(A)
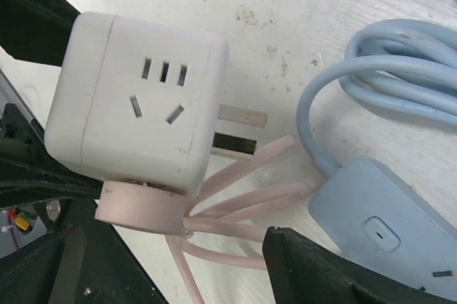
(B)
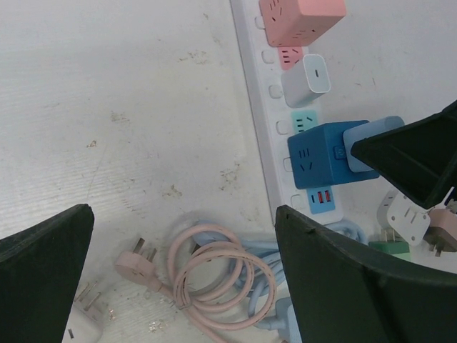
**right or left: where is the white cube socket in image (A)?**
left

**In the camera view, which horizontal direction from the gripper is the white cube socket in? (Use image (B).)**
right

